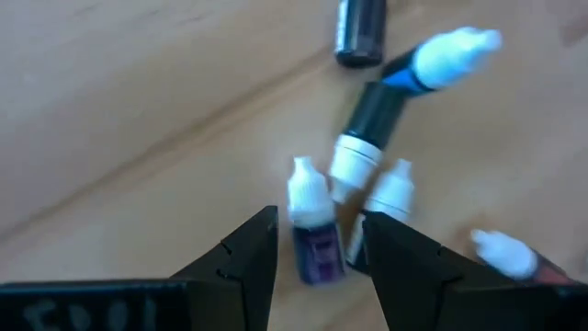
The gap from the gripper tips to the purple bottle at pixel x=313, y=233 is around 0.007 m.
